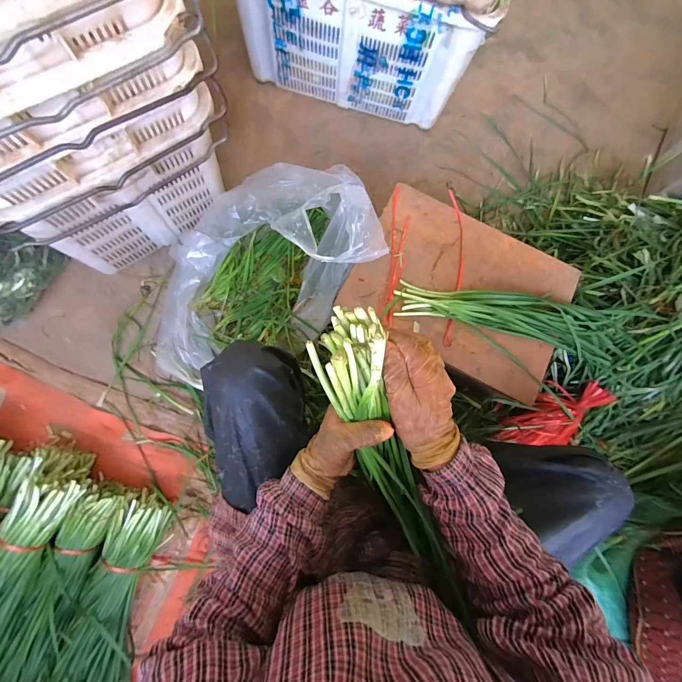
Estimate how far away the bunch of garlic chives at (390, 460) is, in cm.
36.0
